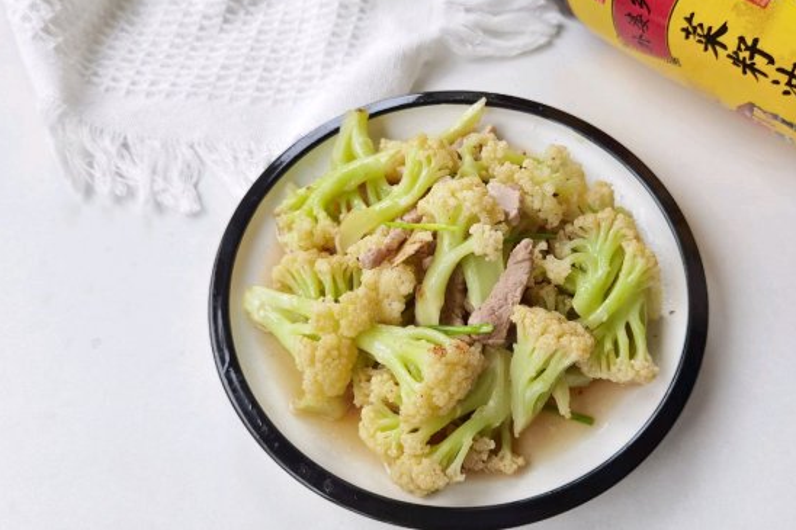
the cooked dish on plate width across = 7.1 inches
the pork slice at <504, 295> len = 1.9 inches
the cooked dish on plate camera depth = 22.5 inches
